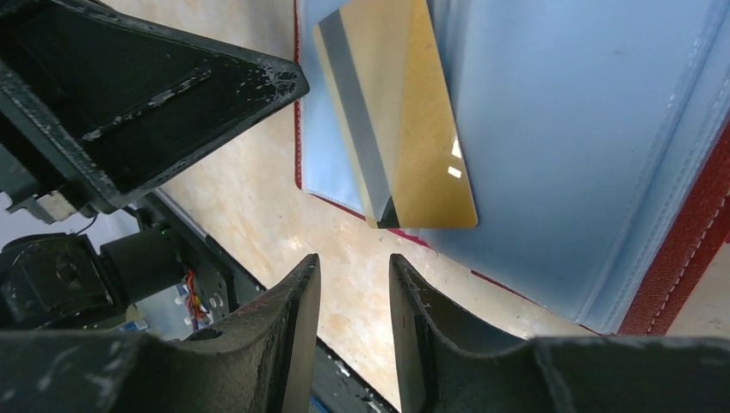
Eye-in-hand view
Input: the camera and the surface at (323, 104) less than 300 millimetres apart?
Output: yes
Input: the camera and the surface at (282, 226) less than 600 millimetres apart?
Output: yes
Input: the camera and the surface at (643, 102) less than 200 millimetres apart?
Output: yes
Input: the camera and the surface at (626, 46) less than 200 millimetres apart?
Output: yes
Input: the camera and the surface at (162, 249) less than 200 millimetres apart?
Output: no
Input: the camera and the surface at (8, 245) less than 500 millimetres apart?
Output: yes
Input: What distance is the surface at (390, 119) from the camera at in mm? Roughly is fine. Spell it out.
Output: one hundred thirty-four millimetres
